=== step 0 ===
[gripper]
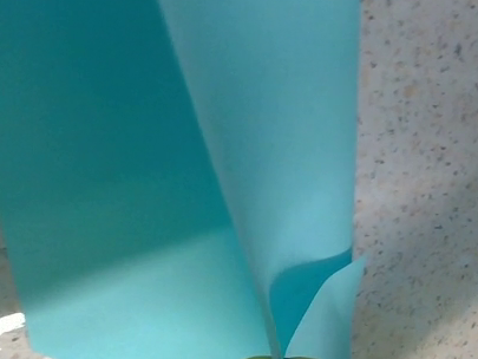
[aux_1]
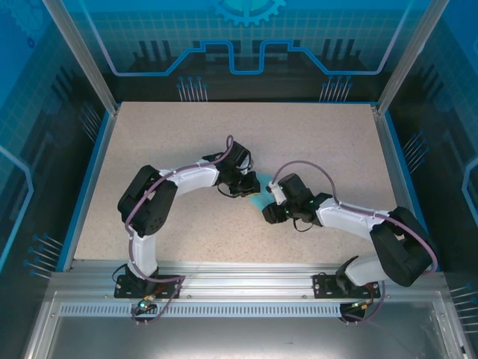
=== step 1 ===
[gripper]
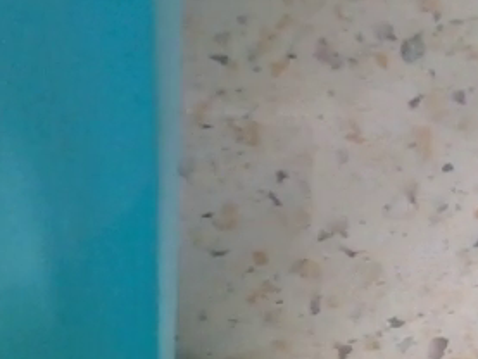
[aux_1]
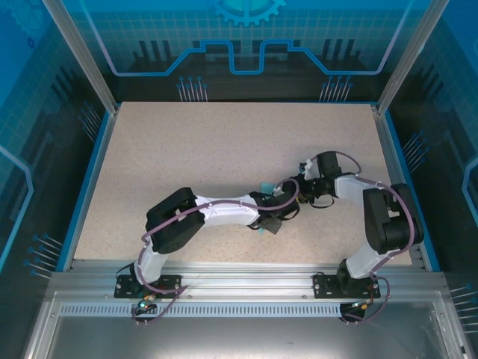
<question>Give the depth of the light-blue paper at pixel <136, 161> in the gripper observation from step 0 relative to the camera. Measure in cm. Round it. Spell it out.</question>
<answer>Ten centimetres.</answer>
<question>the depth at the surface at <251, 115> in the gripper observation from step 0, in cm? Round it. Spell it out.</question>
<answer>Twelve centimetres.</answer>
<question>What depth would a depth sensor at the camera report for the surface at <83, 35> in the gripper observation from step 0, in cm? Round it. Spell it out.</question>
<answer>Nine centimetres.</answer>
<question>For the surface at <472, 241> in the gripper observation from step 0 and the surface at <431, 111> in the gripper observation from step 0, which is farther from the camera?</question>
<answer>The surface at <472, 241> in the gripper observation from step 0.</answer>
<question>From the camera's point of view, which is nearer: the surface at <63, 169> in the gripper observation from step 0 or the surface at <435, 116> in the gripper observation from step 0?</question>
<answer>The surface at <63, 169> in the gripper observation from step 0.</answer>
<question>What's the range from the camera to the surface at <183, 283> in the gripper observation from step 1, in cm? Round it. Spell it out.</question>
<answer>Nine centimetres.</answer>
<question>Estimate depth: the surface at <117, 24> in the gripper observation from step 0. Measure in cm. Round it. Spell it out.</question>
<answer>Ten centimetres.</answer>
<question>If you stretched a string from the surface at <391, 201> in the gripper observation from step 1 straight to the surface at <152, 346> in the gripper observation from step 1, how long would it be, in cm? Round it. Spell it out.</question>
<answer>Four centimetres.</answer>
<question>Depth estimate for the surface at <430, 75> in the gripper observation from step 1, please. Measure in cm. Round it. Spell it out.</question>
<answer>Ten centimetres.</answer>
